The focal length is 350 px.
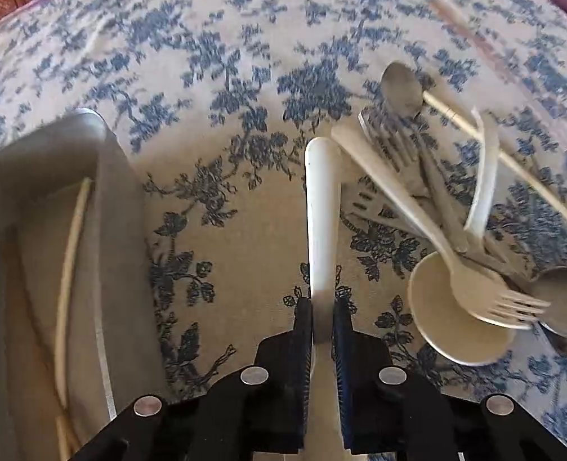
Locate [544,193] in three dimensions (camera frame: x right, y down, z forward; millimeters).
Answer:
(160, -22, 169)

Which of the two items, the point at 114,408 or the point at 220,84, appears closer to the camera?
the point at 114,408

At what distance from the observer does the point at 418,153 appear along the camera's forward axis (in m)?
0.192

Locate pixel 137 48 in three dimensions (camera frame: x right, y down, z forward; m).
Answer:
(-0.140, -0.166, 0.270)

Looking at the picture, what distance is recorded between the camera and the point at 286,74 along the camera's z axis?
0.231m

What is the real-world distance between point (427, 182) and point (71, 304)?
212 mm

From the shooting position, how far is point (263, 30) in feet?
0.861

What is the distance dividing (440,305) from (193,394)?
0.116 metres

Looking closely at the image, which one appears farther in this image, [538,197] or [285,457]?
[538,197]

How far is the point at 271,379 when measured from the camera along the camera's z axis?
0.269ft

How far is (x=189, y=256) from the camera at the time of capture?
0.567ft

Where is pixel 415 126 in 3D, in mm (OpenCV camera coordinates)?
(83, -67, 202)

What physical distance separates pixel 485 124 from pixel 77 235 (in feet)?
0.871

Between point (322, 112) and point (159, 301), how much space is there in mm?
148

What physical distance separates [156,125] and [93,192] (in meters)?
0.062

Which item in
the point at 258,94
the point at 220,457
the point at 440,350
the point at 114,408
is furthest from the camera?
the point at 258,94

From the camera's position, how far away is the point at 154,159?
0.671ft

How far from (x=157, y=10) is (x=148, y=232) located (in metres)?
0.279

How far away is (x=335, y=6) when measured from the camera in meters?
0.279

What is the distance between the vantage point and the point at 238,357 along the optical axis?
14.8cm

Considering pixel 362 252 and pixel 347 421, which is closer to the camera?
pixel 347 421

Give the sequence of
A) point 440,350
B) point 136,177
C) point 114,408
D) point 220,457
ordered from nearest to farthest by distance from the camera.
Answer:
point 220,457 < point 114,408 < point 440,350 < point 136,177

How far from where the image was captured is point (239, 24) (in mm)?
272
